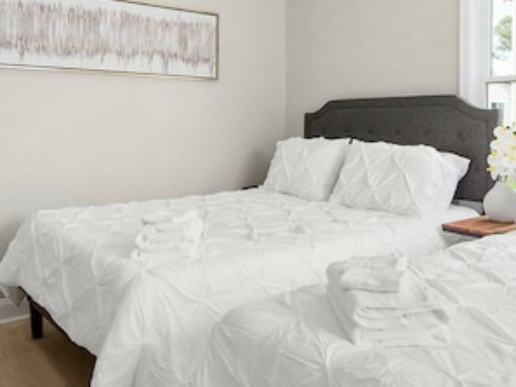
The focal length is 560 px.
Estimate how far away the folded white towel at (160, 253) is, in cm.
207.0
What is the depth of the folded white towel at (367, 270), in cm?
142.8
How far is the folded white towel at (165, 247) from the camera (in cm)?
212.3
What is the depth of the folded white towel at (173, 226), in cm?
217.6
